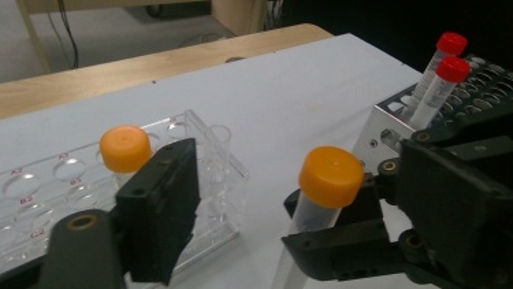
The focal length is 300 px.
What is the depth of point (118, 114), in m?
0.32
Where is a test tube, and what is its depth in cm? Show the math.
Pixel: (453, 70)
Opposite edges: (409, 125), (462, 59)
Apparent size = √((462 − 409)² + (125 − 59)²) = 85 px
Real size ≈ 6.6 cm
Distance = focal length × real size / apparent size = 300 × 6.6 / 85 = 23.3 cm
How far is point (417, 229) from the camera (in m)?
0.09
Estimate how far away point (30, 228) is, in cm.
14.9
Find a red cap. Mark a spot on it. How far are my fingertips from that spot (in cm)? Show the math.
Where the fingertips would meet: pixel (292, 158), depth ≈ 11.2 cm
Red cap: pixel (453, 43), depth ≈ 25.0 cm
Ahead = object depth − fingertip depth = 25.0 − 11.2 = 13.8 cm
Right of the fingertips ≈ 14.9 cm
Down from the fingertips ≈ -9.6 cm
Total distance = √(ahead² + right² + down²) = √(13.8² + 14.9² + (-9.6)²) = 22.5 cm
